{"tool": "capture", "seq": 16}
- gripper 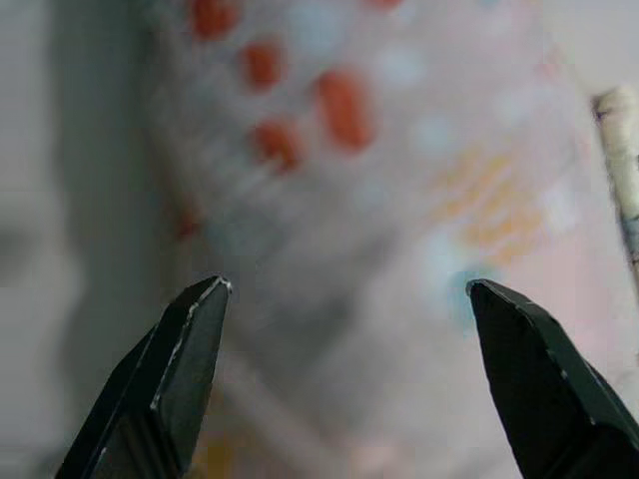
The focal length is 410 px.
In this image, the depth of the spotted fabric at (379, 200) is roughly 16.2 centimeters.
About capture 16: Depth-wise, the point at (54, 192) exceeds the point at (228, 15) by 5.3 centimeters.
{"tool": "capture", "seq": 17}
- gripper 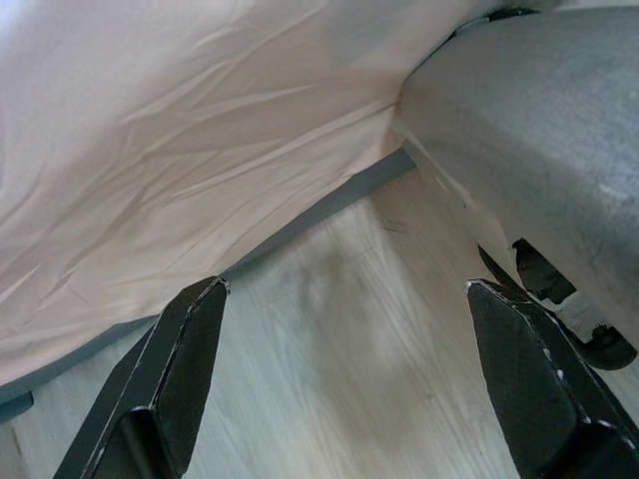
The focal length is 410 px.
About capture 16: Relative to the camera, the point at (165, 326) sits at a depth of 8.2 centimeters.
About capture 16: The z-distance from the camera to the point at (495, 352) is 9.8 centimeters.
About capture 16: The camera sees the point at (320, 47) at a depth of 16.1 centimeters.
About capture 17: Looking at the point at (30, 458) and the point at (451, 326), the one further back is the point at (30, 458).
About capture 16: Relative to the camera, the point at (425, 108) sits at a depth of 17.8 centimeters.
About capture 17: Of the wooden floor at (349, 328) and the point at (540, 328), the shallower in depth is the point at (540, 328).
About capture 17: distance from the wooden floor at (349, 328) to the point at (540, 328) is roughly 44.6 centimeters
